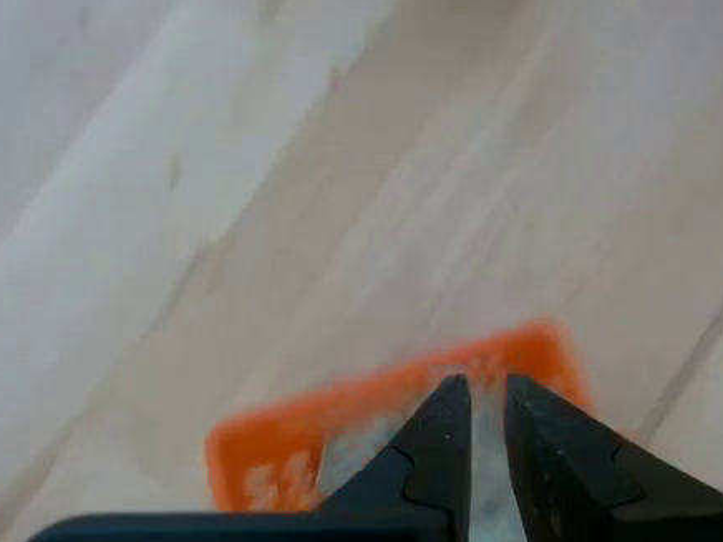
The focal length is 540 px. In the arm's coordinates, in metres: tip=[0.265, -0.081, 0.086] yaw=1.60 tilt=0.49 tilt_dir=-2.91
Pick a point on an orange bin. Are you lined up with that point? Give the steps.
Orange bin: at (267, 441)
Going straight down, the gripper lands at: (487, 379)
Offset right in the picture ≈ -0.072 m
Offset up in the picture ≈ -0.019 m
Picture right, in the arm's axes = (cos(yaw), sin(yaw)) = (cos(1.60), sin(1.60)) = (-0.029, 1.000)
Picture up, in the arm's axes = (-sin(yaw), cos(yaw)) = (-1.000, -0.029)
Move = offset right × picture right + offset up × picture up = -0.072 × (-0.029, 1.000) + (-0.019) × (-1.000, -0.029) = (0.021, -0.071) m
New position = tip + move = (0.265, -0.081) + (0.021, -0.071) = (0.286, -0.152) m
Distance to move = √(0.021² + (-0.071)²) = 0.074 m
Lined up (within 0.02 m)? 0.074 ≥ 0.02, so no
